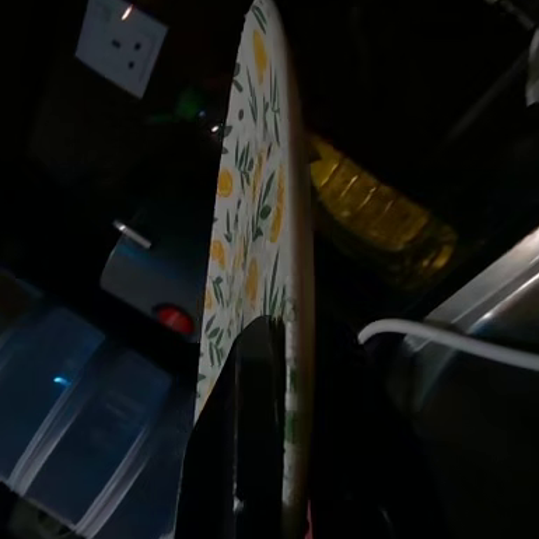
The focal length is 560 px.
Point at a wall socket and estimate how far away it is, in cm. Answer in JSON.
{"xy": [121, 39], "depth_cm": 54.1}
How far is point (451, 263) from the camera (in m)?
0.46
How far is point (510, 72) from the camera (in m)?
0.43
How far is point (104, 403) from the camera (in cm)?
66.0
